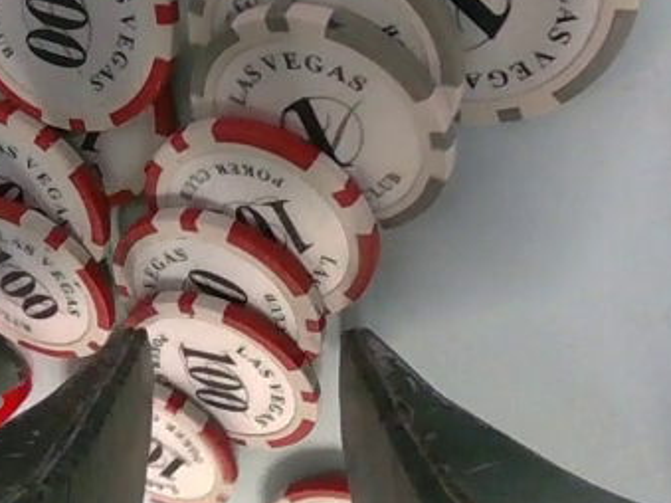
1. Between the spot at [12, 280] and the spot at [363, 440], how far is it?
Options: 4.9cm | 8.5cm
8.5cm
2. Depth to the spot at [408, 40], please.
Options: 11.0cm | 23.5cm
11.0cm
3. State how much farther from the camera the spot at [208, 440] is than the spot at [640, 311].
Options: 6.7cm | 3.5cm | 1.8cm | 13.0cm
3.5cm
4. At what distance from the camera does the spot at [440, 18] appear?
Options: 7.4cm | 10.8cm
10.8cm
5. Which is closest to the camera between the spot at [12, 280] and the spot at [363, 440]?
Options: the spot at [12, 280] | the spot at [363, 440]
the spot at [363, 440]
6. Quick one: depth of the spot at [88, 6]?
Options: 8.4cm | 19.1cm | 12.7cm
12.7cm
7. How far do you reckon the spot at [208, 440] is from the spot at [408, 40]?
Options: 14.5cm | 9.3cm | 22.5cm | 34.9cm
9.3cm
